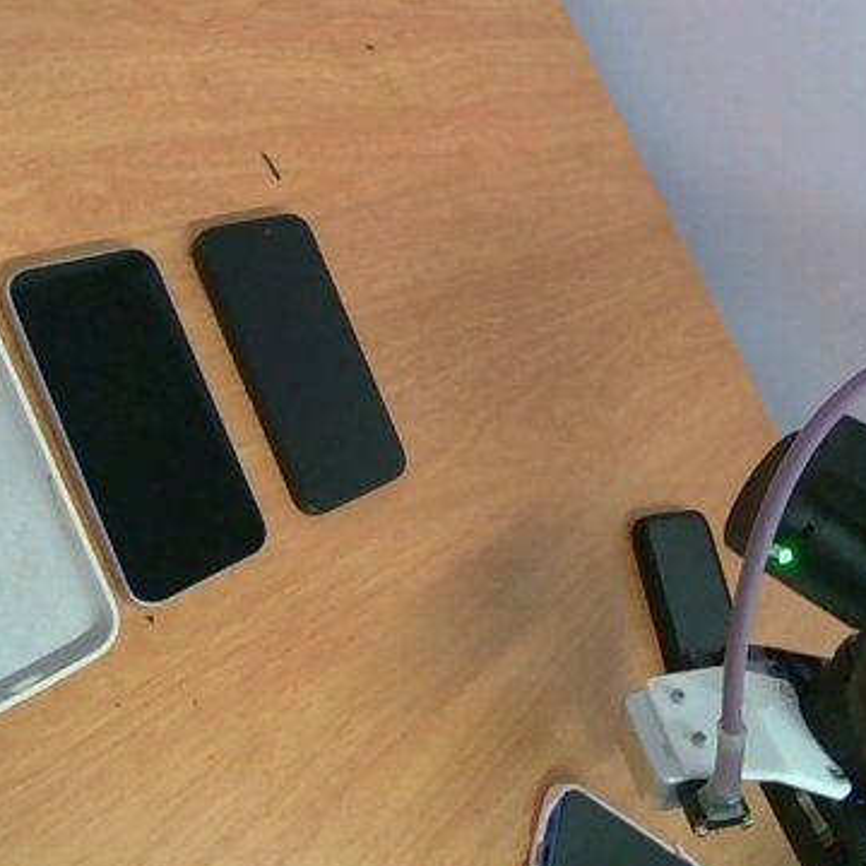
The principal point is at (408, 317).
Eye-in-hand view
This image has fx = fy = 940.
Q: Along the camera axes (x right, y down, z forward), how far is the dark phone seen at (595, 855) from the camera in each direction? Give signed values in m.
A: (0.092, 0.266, 0.462)
